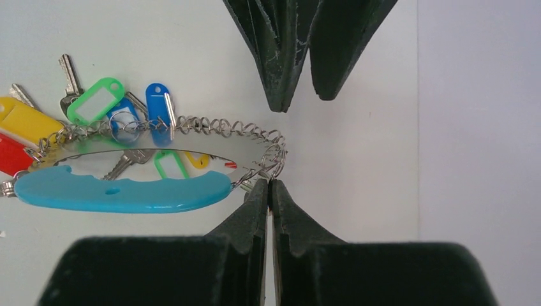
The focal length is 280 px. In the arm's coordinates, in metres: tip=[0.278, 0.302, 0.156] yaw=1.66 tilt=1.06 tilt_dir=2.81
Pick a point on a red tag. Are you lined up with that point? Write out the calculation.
Red tag: pixel (9, 157)
Where the gripper would land if lowered straight down: (183, 174)
Offset right in the picture ≈ -0.123 m
Offset up in the picture ≈ 0.016 m
Picture right, in the arm's axes = (cos(yaw), sin(yaw)) = (cos(1.66), sin(1.66)) = (-0.089, 0.996)
Picture up, in the arm's axes = (-sin(yaw), cos(yaw)) = (-0.996, -0.089)
Move = offset right × picture right + offset up × picture up = -0.123 × (-0.089, 0.996) + 0.016 × (-0.996, -0.089) = (-0.005, -0.124) m
Target = tip + move = (0.278, 0.302) + (-0.005, -0.124) = (0.273, 0.178) m
Length of the move = √((-0.005)² + (-0.124)²) = 0.124 m
Lined up (within 0.02 m)? 0.124 ≥ 0.02, so no
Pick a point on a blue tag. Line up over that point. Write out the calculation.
Blue tag: pixel (156, 108)
Where the gripper would land if lowered straight down: (183, 174)
Offset right in the picture ≈ -0.024 m
Offset up in the picture ≈ 0.062 m
Picture right, in the arm's axes = (cos(yaw), sin(yaw)) = (cos(1.66), sin(1.66)) = (-0.089, 0.996)
Picture up, in the arm's axes = (-sin(yaw), cos(yaw)) = (-0.996, -0.089)
Move = offset right × picture right + offset up × picture up = -0.024 × (-0.089, 0.996) + 0.062 × (-0.996, -0.089) = (-0.060, -0.029) m
Target = tip + move = (0.278, 0.302) + (-0.060, -0.029) = (0.218, 0.273) m
Length of the move = √((-0.060)² + (-0.029)²) = 0.067 m
Lined up before the move (within 0.02 m)? 0.067 ≥ 0.02, so no
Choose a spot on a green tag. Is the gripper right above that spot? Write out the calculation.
Green tag: pixel (96, 102)
Where the gripper would land if lowered straight down: (183, 174)
Offset right in the picture ≈ -0.072 m
Offset up in the picture ≈ 0.061 m
Picture right, in the arm's axes = (cos(yaw), sin(yaw)) = (cos(1.66), sin(1.66)) = (-0.089, 0.996)
Picture up, in the arm's axes = (-sin(yaw), cos(yaw)) = (-0.996, -0.089)
Move = offset right × picture right + offset up × picture up = -0.072 × (-0.089, 0.996) + 0.061 × (-0.996, -0.089) = (-0.054, -0.077) m
Target = tip + move = (0.278, 0.302) + (-0.054, -0.077) = (0.224, 0.225) m
Length of the move = √((-0.054)² + (-0.077)²) = 0.094 m
Lined up (within 0.02 m)? 0.094 ≥ 0.02, so no
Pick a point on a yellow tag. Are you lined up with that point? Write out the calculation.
Yellow tag: pixel (22, 121)
Where the gripper would land if lowered straight down: (183, 174)
Offset right in the picture ≈ -0.118 m
Offset up in the picture ≈ 0.043 m
Picture right, in the arm's axes = (cos(yaw), sin(yaw)) = (cos(1.66), sin(1.66)) = (-0.089, 0.996)
Picture up, in the arm's axes = (-sin(yaw), cos(yaw)) = (-0.996, -0.089)
Move = offset right × picture right + offset up × picture up = -0.118 × (-0.089, 0.996) + 0.043 × (-0.996, -0.089) = (-0.032, -0.121) m
Target = tip + move = (0.278, 0.302) + (-0.032, -0.121) = (0.246, 0.181) m
Length of the move = √((-0.032)² + (-0.121)²) = 0.125 m
Lined up (within 0.02 m)? 0.125 ≥ 0.02, so no
